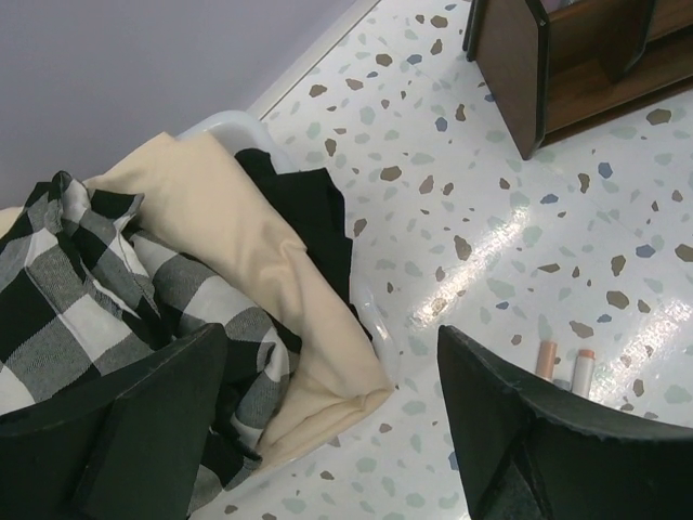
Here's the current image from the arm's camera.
The marker @ (583,373) sits 11.6 inches from the gripper's fingertips.
